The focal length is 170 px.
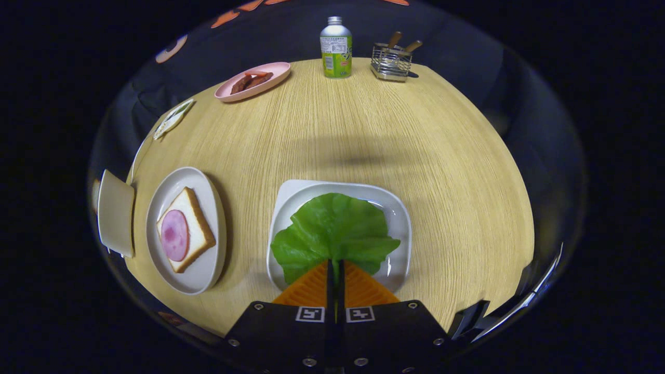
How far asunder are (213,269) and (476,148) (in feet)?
1.283

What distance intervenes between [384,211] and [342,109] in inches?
7.58

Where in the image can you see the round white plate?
[200,280]

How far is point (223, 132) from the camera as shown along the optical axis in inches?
9.37

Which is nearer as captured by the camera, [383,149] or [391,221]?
[391,221]

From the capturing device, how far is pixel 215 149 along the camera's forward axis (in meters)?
0.222

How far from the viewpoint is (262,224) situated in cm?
17.4

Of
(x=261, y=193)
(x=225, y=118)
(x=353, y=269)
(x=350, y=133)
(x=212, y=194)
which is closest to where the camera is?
(x=353, y=269)

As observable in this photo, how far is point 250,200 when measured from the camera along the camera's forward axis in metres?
0.186

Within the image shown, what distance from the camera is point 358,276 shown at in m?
0.111

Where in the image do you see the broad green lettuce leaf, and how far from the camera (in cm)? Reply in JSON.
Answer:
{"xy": [332, 228], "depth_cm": 14.7}

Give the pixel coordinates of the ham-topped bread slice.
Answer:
[184, 228]

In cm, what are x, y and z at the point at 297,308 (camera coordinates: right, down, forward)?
(-2.0, 6.7, 6.7)

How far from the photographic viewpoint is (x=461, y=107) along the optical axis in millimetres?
234

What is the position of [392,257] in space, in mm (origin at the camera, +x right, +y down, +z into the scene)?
(55, 72, 152)

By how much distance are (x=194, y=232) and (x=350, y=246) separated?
18.2cm

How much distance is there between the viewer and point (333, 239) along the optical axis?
0.470ft

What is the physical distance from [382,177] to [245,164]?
17.9cm

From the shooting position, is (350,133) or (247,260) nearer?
(247,260)

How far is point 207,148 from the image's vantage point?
226 mm
